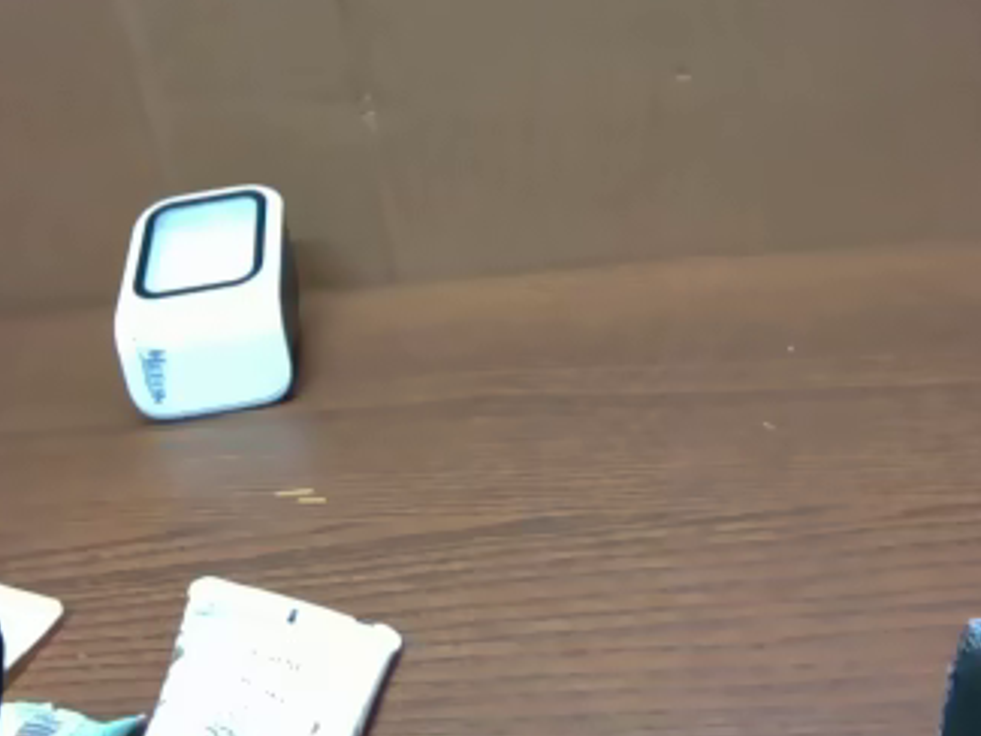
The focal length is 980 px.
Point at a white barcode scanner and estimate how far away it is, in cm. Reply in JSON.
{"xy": [203, 303], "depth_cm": 51.6}
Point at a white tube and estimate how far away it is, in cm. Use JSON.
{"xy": [249, 716], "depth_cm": 29.1}
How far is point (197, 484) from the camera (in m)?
0.47
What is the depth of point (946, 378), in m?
0.46
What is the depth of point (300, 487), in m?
0.46
